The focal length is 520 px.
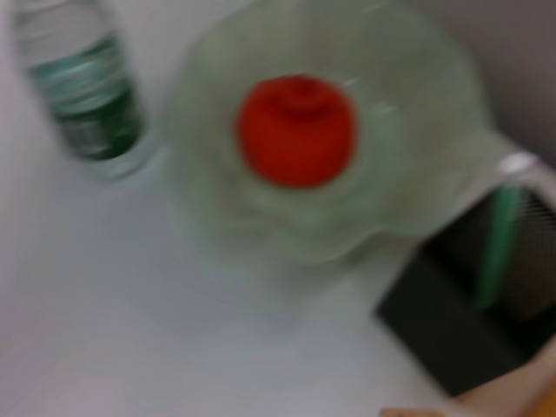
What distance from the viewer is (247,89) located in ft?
1.362

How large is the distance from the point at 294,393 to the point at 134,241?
152 mm

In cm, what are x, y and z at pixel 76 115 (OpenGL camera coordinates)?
(-12.5, 5.7, -31.8)

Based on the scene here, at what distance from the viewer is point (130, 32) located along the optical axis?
46.2 cm

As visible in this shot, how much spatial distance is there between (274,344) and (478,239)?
143 mm

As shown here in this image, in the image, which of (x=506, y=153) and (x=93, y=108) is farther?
(x=506, y=153)

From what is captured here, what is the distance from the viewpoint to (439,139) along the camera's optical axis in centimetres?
36.4

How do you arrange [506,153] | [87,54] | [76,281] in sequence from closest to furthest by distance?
[87,54] < [76,281] < [506,153]

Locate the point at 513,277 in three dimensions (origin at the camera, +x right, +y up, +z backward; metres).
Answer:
(0.129, -0.038, -0.298)

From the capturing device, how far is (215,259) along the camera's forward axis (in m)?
0.368

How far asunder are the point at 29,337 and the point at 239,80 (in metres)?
0.233

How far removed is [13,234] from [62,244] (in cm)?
3.6

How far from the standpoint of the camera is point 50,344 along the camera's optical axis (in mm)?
338

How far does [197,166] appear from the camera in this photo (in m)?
0.379

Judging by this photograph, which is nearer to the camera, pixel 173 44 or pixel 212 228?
pixel 212 228

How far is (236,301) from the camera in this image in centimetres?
35.5

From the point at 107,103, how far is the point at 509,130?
31.3 cm

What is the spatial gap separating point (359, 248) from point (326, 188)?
0.051 meters

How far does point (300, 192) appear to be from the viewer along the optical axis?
388mm

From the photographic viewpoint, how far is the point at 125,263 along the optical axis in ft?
1.197

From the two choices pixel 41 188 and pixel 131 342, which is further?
pixel 41 188

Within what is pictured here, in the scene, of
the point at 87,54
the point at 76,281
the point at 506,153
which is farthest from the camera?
the point at 506,153

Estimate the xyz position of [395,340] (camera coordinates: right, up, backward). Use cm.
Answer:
(7.3, -8.6, -34.6)
